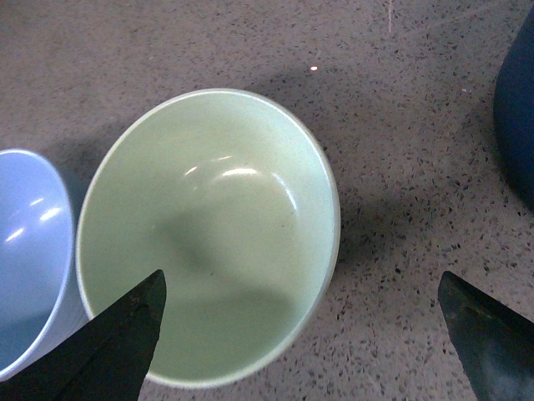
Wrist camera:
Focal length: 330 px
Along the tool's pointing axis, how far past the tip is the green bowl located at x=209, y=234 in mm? Roughly 82mm.
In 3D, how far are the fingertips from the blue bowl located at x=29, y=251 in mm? That's about 219mm.
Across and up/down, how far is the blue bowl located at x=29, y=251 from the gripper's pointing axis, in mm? The gripper should go 175mm left and 75mm down.
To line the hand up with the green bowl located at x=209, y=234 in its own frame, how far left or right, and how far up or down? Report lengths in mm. You'd move 42mm left and 41mm down.
